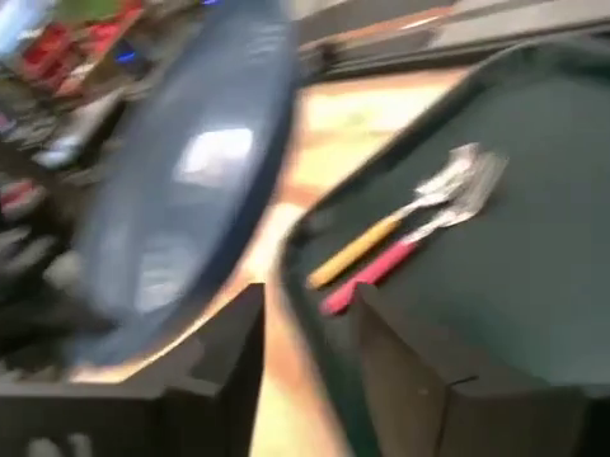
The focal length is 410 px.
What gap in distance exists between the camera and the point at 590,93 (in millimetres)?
371

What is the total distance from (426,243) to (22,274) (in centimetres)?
31.7

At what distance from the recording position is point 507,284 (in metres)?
0.312

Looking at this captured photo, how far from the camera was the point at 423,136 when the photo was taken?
457mm

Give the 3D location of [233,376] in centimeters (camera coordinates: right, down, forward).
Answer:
(-1.2, 2.4, 6.7)

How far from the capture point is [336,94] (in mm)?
637

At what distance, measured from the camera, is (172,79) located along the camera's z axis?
297 millimetres

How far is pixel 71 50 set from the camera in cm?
372.7

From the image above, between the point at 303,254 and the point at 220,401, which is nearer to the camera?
the point at 220,401

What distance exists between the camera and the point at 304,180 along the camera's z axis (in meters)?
0.548

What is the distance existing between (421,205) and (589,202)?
0.420 feet

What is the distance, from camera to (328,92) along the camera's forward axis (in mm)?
660

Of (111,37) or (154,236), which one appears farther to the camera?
(111,37)

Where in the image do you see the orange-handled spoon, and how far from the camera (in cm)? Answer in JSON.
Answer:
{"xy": [356, 255], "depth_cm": 41.0}

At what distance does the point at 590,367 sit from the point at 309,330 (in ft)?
0.686

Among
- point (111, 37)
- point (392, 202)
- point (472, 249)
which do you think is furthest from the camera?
point (111, 37)

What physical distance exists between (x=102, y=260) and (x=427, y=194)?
29.0 centimetres

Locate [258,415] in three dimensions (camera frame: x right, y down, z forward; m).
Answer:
(-0.042, 0.168, 0.366)
